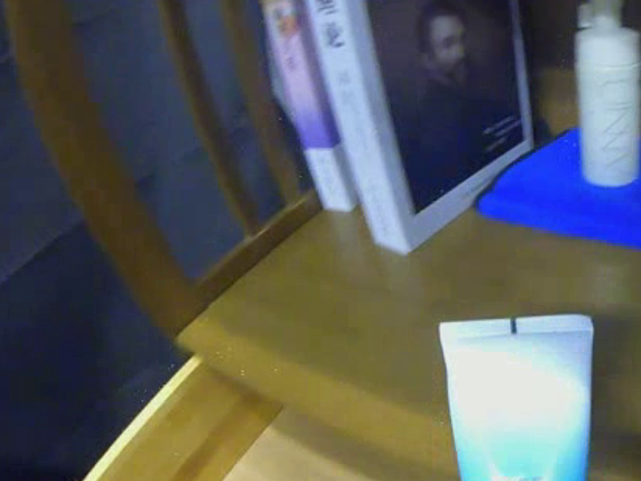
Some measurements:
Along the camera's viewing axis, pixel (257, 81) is 37.7 cm out.
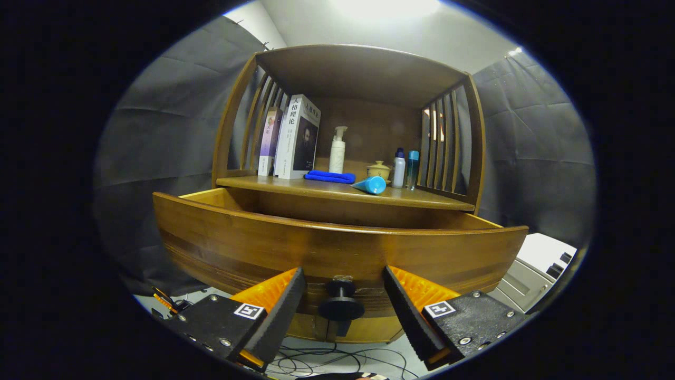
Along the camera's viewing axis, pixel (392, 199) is 29.1 cm out.
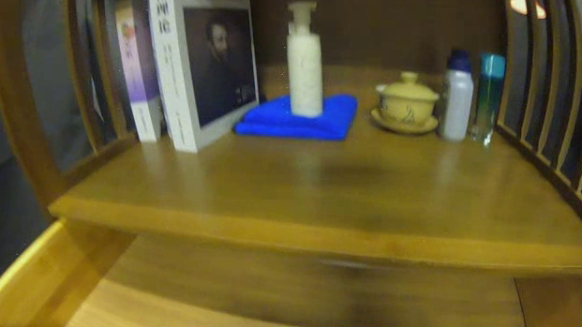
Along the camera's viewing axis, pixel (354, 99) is 48.5 cm out.
